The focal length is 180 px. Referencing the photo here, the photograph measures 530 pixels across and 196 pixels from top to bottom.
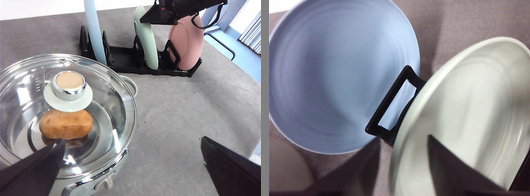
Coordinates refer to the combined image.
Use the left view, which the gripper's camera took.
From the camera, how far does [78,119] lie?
0.345m

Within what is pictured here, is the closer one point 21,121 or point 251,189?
point 251,189

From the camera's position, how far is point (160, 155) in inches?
18.26

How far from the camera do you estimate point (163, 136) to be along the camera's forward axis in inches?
19.71

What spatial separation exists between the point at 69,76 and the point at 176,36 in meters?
0.483

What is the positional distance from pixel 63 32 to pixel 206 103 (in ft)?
1.837

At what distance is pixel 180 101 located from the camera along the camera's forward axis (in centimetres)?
61.3

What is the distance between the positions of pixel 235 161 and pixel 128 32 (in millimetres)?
774

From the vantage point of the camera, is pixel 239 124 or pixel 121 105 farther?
pixel 239 124

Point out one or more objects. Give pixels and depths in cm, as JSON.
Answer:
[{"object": "pink plate", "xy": [187, 42], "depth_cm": 58.8}, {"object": "potato", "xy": [66, 124], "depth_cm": 33.4}]

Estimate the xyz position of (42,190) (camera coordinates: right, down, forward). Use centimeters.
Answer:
(-4.2, 4.1, 8.4)

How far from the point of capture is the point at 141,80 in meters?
0.622

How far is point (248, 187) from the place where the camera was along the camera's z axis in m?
0.073

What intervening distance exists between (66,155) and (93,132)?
0.070m

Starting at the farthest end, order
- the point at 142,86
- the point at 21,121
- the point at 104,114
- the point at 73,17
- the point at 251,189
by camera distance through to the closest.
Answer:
1. the point at 73,17
2. the point at 142,86
3. the point at 104,114
4. the point at 21,121
5. the point at 251,189

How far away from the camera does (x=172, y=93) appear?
62.5 centimetres

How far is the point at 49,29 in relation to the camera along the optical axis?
2.091ft

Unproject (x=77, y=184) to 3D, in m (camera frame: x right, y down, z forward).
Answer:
(-0.081, 0.123, 0.263)
